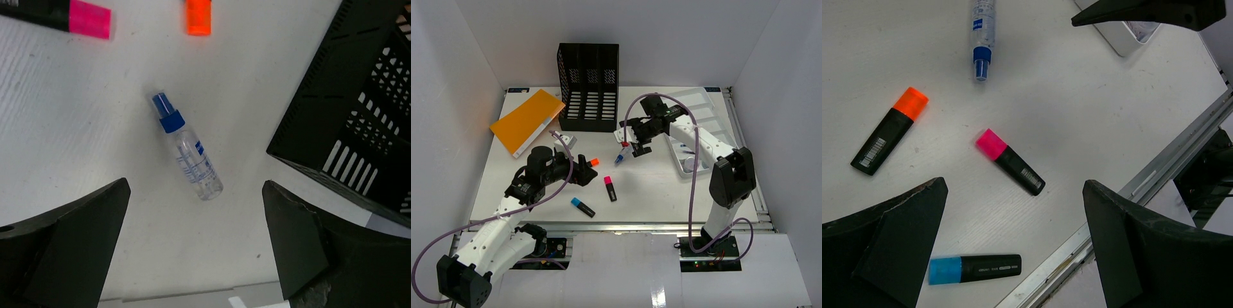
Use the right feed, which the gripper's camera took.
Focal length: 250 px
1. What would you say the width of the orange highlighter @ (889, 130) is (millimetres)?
27 millimetres
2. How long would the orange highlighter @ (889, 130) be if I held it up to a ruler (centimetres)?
10.5 centimetres
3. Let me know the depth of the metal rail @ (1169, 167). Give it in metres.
0.448 metres
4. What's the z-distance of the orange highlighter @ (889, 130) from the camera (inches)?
10.5 inches
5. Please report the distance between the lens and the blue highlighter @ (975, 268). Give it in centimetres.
27.6 centimetres
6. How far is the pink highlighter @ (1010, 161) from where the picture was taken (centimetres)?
31.4 centimetres
